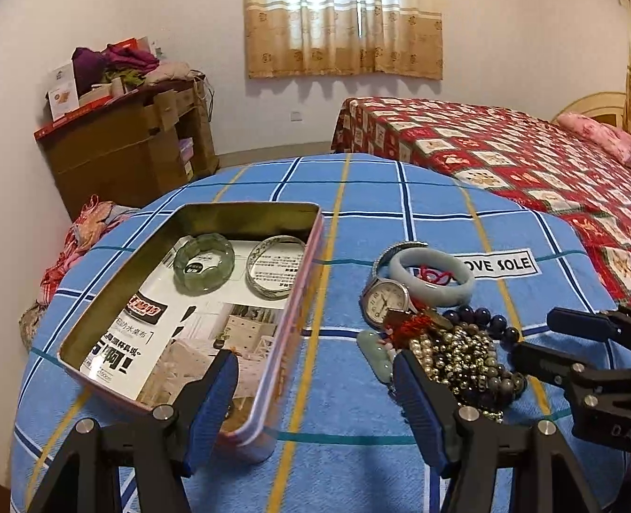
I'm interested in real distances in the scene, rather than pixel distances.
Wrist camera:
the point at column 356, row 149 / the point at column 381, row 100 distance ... 0.266 metres
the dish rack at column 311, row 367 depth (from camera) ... Can't see any dish rack
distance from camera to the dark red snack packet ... Can't see any dark red snack packet
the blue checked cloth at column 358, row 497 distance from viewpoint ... 0.105 metres
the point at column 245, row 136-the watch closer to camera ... The watch
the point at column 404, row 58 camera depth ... 1.760 metres
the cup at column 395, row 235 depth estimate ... No cup in this image
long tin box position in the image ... column 199, row 313
